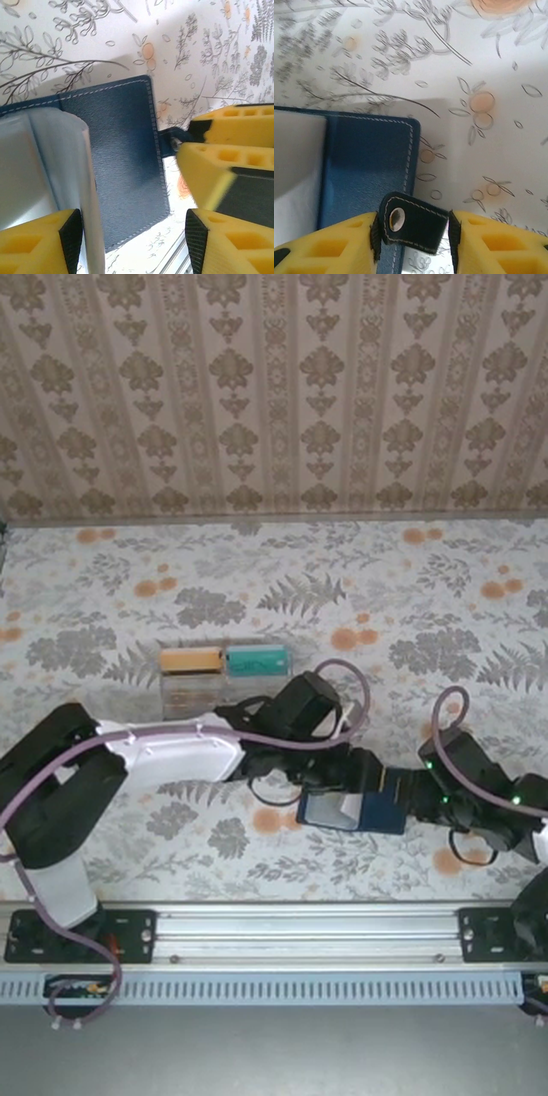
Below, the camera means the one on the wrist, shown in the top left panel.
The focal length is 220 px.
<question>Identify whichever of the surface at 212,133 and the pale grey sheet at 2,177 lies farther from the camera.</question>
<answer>the surface at 212,133</answer>
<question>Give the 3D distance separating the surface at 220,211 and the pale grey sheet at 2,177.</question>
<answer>10.6 cm</answer>
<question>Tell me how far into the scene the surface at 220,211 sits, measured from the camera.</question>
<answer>11.3 cm</answer>
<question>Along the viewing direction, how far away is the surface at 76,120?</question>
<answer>9.0 cm</answer>
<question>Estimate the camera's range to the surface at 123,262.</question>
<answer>18.0 cm</answer>
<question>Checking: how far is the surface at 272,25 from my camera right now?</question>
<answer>35.1 cm</answer>
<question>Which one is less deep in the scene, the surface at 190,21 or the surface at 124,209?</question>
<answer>the surface at 124,209</answer>
